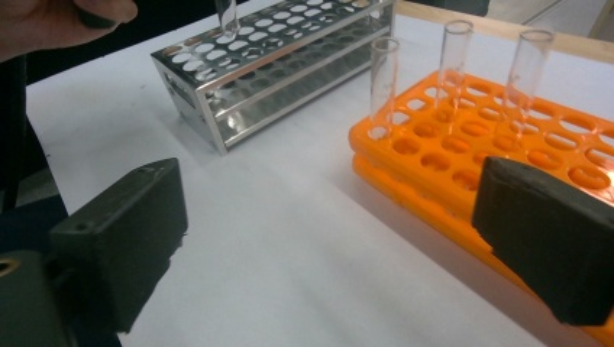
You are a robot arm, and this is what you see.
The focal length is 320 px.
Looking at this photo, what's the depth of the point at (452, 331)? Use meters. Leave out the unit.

0.173

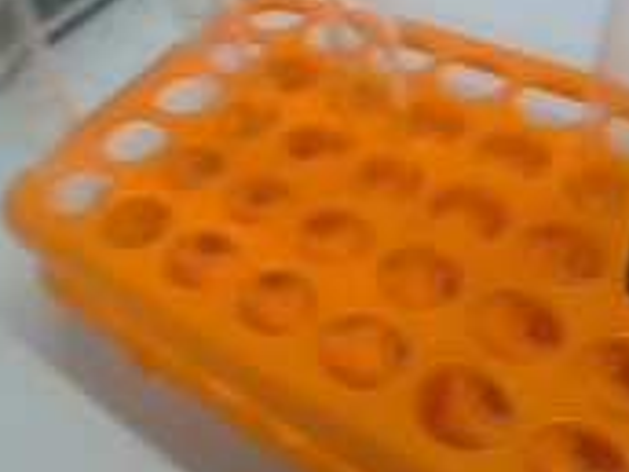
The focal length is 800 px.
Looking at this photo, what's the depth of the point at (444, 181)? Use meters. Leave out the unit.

0.198

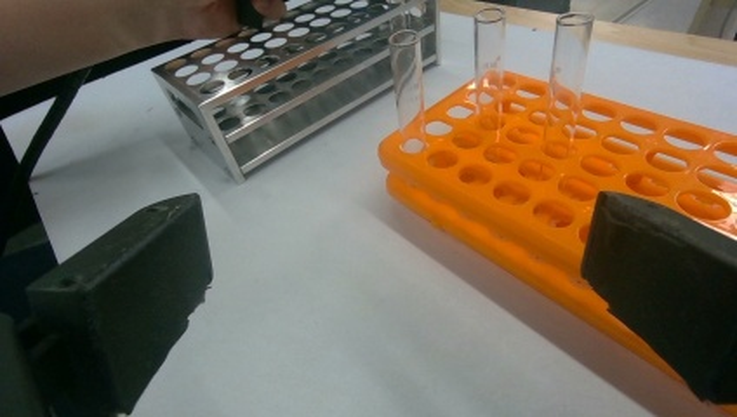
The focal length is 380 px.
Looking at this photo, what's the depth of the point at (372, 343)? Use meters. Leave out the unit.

0.196

